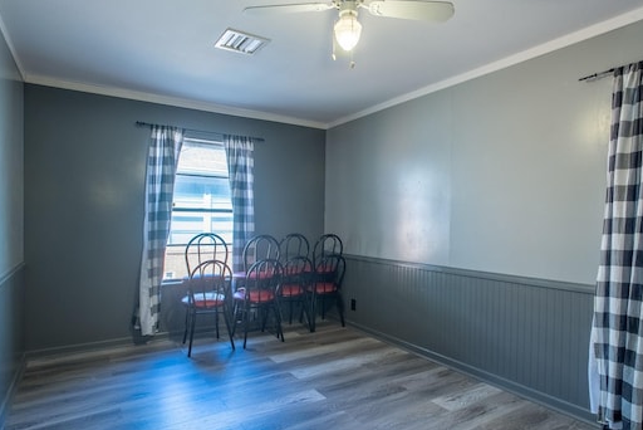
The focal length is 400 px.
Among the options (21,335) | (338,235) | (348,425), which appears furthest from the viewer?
(338,235)

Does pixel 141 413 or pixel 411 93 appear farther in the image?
pixel 411 93

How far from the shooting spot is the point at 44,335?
3.46 metres

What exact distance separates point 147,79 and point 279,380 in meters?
2.74

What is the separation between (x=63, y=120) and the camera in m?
3.56

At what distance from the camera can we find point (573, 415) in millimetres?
2466

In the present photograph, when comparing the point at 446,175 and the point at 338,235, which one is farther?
the point at 338,235

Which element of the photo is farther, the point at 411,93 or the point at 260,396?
the point at 411,93

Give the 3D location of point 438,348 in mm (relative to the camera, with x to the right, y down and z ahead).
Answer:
(1036, 1180, 3439)

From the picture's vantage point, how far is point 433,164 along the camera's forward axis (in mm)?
3534

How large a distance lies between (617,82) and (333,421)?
2613 millimetres

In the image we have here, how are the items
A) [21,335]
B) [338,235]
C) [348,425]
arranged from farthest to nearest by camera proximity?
[338,235], [21,335], [348,425]

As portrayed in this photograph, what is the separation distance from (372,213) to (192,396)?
2.47m

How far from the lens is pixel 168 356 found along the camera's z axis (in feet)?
11.5

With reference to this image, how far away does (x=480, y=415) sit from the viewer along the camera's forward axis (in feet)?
8.19

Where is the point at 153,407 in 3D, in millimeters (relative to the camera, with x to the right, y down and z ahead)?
(-1093, 1260, 2561)

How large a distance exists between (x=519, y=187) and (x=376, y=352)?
194 centimetres

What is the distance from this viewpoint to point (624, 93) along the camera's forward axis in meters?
2.23

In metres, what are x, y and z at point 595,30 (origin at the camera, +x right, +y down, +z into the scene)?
(1.68, -1.12, 2.44)

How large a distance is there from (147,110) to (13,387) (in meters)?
2.56

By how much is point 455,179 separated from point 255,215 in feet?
7.39

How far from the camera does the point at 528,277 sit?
2782 mm

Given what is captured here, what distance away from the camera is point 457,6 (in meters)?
2.25
